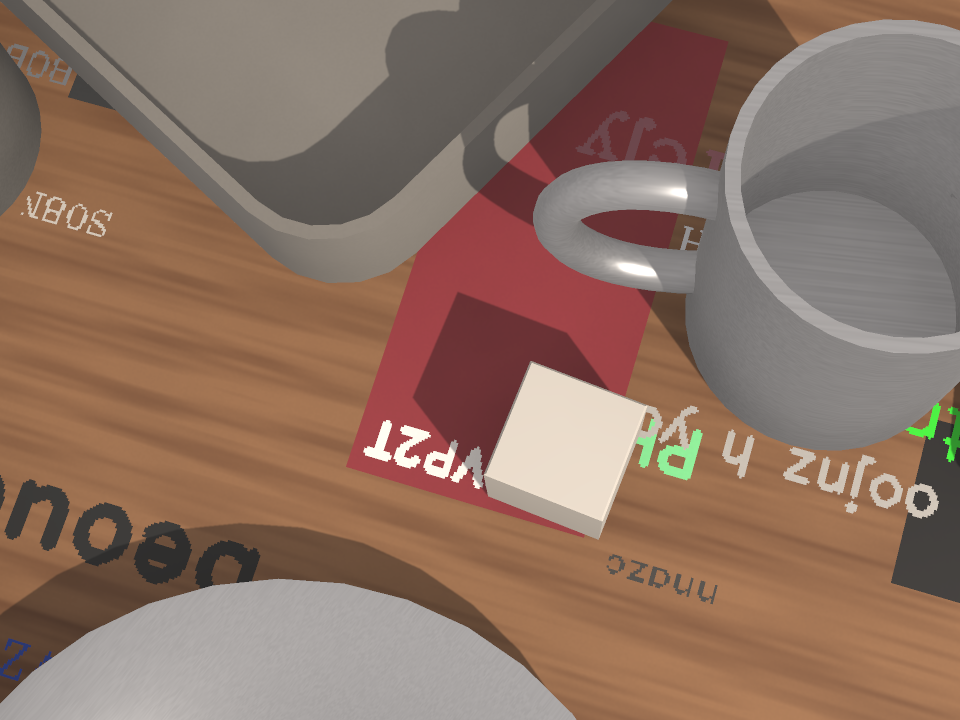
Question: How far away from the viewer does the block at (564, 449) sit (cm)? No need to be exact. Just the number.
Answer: 34

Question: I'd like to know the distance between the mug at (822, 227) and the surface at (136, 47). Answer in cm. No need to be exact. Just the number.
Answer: 18

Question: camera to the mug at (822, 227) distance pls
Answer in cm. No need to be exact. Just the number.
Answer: 37

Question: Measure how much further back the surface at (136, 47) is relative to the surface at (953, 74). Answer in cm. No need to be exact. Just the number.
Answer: 9

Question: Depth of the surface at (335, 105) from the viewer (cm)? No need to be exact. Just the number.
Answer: 39

